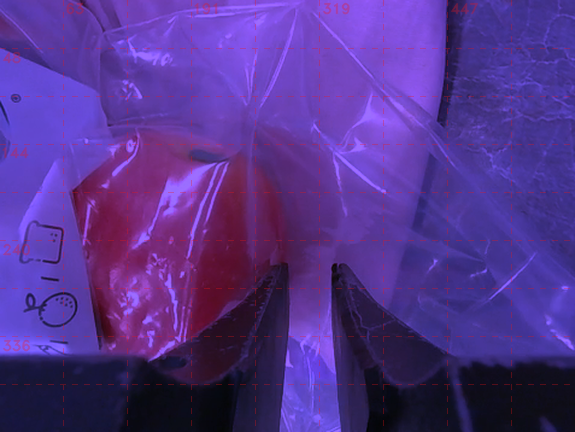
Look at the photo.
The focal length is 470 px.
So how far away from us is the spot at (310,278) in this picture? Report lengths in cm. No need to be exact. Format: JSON {"value_cm": 17}
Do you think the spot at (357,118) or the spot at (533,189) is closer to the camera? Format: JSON {"value": "spot at (533,189)"}
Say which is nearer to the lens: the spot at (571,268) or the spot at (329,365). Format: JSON {"value": "spot at (571,268)"}
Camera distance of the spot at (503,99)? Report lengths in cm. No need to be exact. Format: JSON {"value_cm": 13}
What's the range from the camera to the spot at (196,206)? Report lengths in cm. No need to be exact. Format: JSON {"value_cm": 14}
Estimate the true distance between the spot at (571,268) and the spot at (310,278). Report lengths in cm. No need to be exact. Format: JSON {"value_cm": 8}
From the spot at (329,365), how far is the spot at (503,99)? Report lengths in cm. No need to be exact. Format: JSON {"value_cm": 11}
